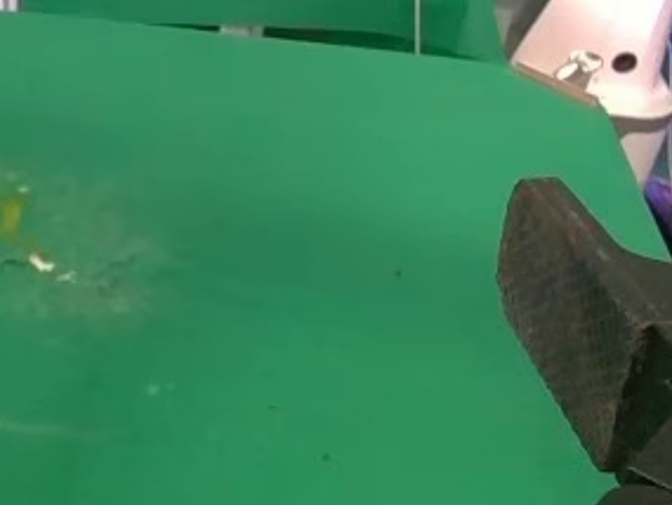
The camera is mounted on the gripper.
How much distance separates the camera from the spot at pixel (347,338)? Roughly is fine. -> About 59 cm
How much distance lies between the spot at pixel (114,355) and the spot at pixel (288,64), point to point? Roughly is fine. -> About 34 cm
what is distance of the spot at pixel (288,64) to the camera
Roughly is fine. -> About 81 cm
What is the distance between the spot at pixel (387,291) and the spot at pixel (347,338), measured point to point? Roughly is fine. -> About 5 cm
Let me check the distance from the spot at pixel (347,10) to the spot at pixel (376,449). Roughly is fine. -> About 85 cm
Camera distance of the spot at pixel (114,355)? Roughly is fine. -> About 54 cm
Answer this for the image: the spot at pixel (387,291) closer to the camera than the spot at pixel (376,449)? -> No
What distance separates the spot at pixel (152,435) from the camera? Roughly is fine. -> About 51 cm
